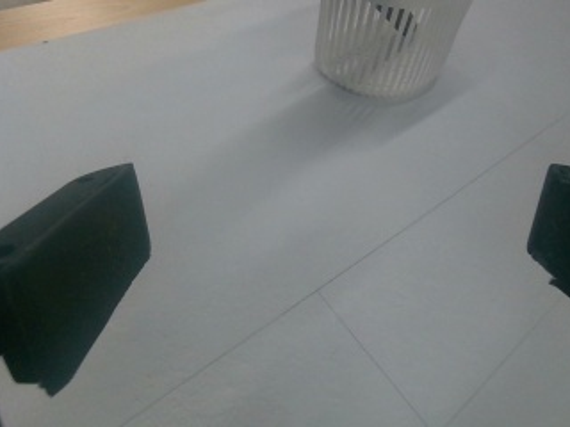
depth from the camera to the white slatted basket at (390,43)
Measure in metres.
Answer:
Approximately 0.270 m.
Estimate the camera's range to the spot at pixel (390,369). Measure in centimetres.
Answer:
Its depth is about 19.6 cm.
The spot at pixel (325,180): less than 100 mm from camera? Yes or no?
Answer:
No.
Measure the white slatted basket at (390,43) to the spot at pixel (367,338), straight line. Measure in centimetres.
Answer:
I get 20.2 cm.
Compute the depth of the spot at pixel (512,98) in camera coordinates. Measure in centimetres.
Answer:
Its depth is about 33.4 cm.
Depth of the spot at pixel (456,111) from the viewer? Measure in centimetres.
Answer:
Roughly 31.8 cm from the viewpoint.
